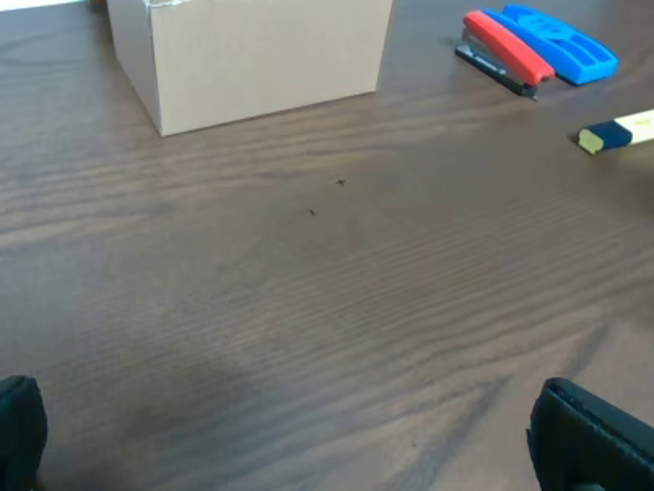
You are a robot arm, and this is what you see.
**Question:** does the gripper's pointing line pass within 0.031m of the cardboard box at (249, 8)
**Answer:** no

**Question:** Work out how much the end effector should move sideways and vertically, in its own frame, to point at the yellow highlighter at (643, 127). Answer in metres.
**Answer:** You'd move 0.286m to the right and 0.044m down.

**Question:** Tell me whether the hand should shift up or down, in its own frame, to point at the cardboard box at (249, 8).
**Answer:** Move up.

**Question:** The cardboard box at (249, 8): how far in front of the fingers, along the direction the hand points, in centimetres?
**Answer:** The cardboard box at (249, 8) is 30.4cm ahead.

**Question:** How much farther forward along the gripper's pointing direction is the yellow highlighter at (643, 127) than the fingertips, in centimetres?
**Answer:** That'd be 33.6cm.

